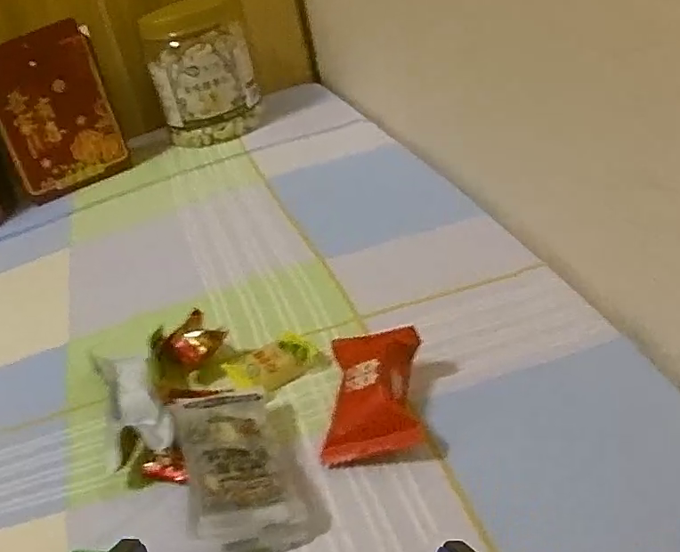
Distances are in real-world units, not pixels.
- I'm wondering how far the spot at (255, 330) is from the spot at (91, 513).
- 14.4cm
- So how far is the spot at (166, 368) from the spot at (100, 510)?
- 8.6cm
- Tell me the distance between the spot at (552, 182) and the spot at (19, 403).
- 34.3cm
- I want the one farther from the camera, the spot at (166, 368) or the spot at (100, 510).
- the spot at (166, 368)
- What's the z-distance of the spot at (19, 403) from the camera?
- 37.1cm
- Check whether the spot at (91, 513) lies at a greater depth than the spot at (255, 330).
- no
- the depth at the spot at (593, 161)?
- 32.0cm
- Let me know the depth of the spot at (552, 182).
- 36.6cm
